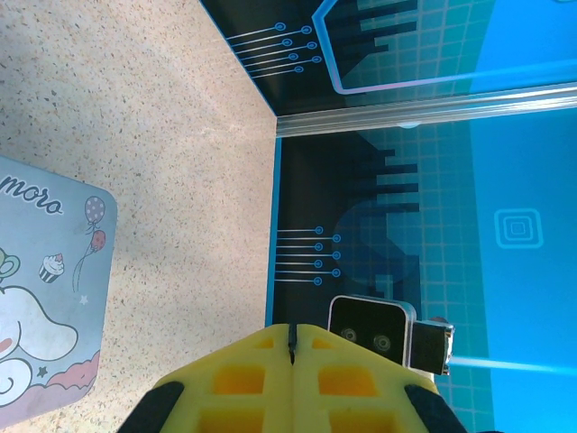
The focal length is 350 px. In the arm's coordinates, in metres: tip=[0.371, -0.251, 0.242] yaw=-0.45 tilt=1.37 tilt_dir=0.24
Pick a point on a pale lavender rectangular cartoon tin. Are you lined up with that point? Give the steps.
Pale lavender rectangular cartoon tin: pixel (57, 218)
Where the gripper would land if lowered vertically: left of the picture
Error right in the picture ≈ 0.053 m
Error up in the picture ≈ 0.051 m
Picture right, in the arm's axes = (cos(yaw), sin(yaw)) = (cos(-0.45), sin(-0.45)) = (0.900, -0.435)
Picture up, in the arm's axes = (-sin(yaw), cos(yaw)) = (0.435, 0.900)
Move = error right · picture right + error up · picture up = 0.053 · (0.900, -0.435) + 0.051 · (0.435, 0.900) = (0.070, 0.023) m
Goal = tip + move = (0.371, -0.251) + (0.070, 0.023) = (0.441, -0.228) m
Length of the move = √(0.070² + 0.023²) = 0.074 m
Lined up (within 0.02 m)? 0.074 ≥ 0.02, so no
